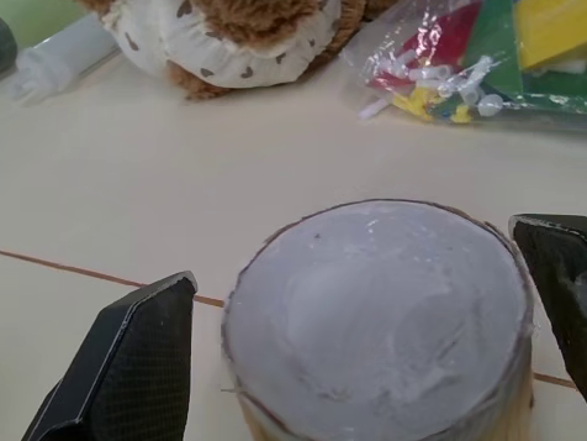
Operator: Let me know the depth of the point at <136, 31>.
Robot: Approximately 28.4 centimetres
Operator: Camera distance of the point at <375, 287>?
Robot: Approximately 8.5 centimetres
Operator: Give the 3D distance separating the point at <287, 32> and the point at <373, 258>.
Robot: Approximately 20.8 centimetres
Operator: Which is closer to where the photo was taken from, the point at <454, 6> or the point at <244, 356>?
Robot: The point at <244, 356>
